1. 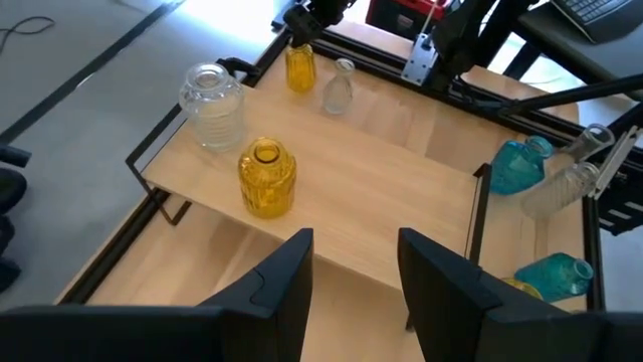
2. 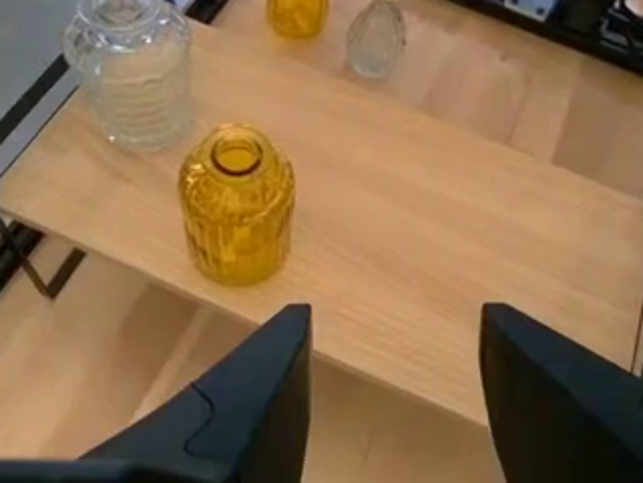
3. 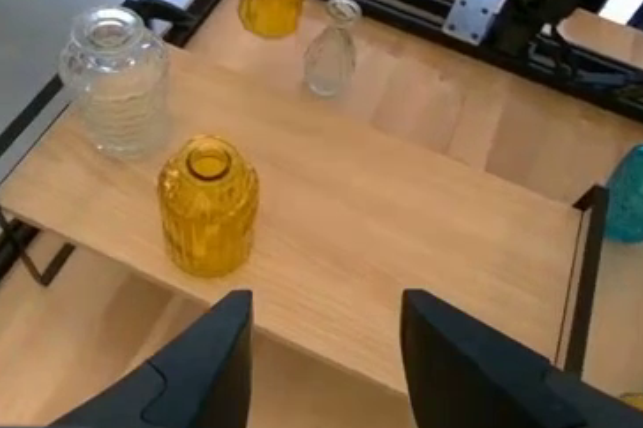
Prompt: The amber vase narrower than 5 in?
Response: Yes

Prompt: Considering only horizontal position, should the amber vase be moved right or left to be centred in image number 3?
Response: Right

